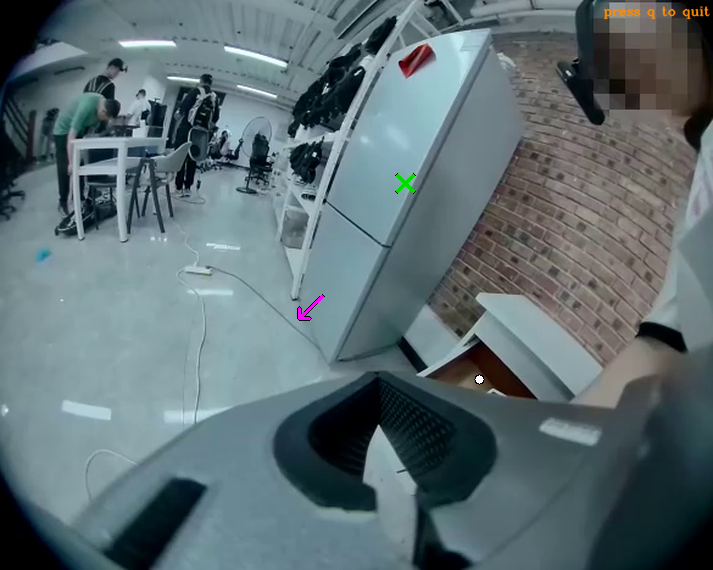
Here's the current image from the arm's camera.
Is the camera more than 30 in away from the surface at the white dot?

no

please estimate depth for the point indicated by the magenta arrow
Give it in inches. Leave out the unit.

44.6

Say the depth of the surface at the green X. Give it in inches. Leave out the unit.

19.4

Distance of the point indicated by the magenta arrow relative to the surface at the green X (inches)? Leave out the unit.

37.9

